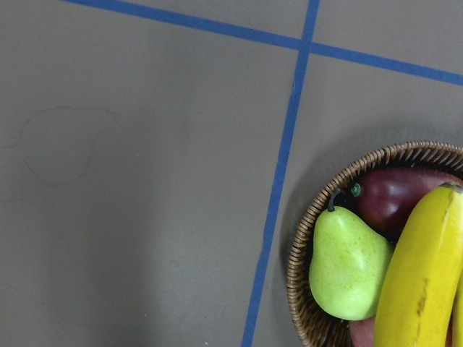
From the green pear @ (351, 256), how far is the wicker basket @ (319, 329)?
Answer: around 9.1 centimeters
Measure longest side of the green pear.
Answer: around 7.9 centimeters
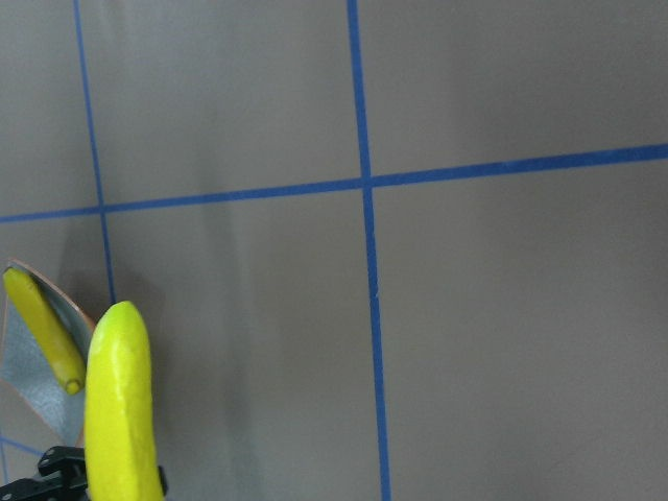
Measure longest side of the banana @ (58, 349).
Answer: around 19.1 centimeters
